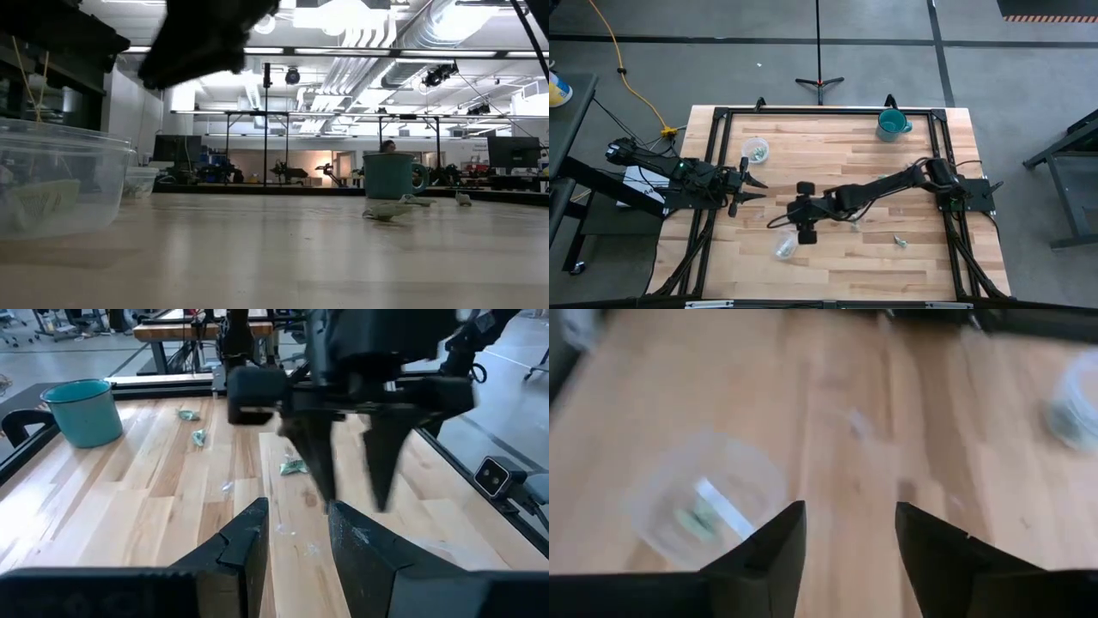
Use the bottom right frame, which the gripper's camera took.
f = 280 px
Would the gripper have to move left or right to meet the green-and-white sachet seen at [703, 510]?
Left
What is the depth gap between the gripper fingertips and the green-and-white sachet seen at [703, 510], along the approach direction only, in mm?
104 mm
